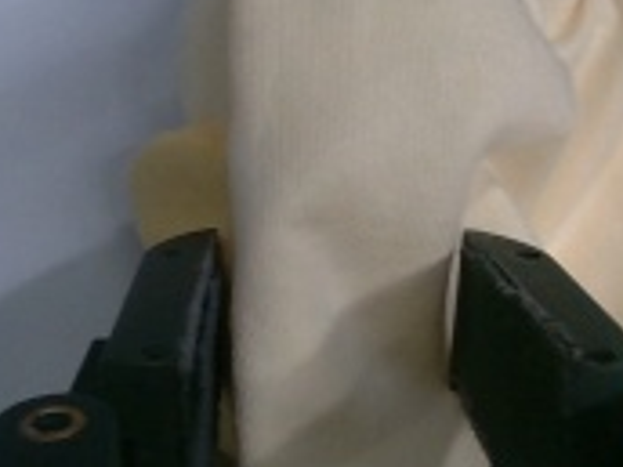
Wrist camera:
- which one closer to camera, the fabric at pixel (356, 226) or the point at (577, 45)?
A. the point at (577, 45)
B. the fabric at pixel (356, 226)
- B.
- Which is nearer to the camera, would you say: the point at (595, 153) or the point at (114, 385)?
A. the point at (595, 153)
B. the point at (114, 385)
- B.
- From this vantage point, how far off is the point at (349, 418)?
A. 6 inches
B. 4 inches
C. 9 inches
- B.
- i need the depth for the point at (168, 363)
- 3 inches.
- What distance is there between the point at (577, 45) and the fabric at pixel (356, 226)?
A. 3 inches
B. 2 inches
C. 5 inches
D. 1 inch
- A.
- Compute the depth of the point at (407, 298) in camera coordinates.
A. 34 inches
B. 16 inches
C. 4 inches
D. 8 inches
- C.
